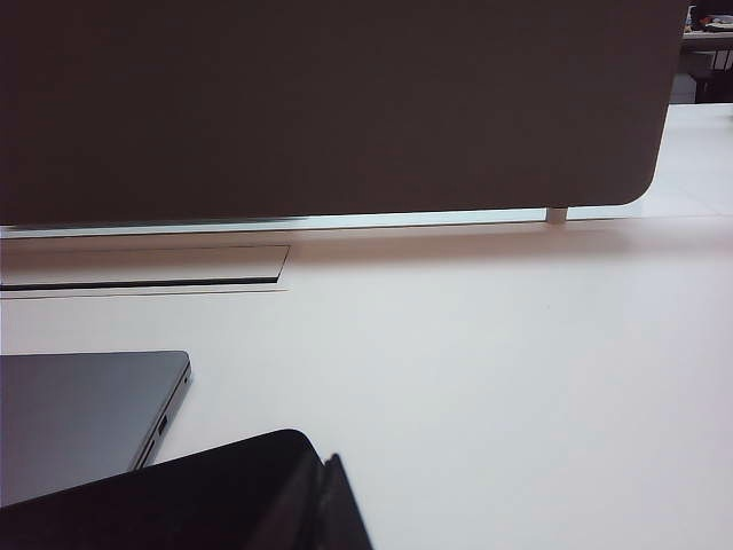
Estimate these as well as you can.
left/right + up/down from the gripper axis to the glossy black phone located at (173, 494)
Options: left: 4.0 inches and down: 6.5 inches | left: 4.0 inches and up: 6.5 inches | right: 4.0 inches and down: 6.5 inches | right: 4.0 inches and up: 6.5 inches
left: 4.0 inches and down: 6.5 inches
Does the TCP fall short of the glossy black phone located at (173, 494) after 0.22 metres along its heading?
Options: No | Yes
No
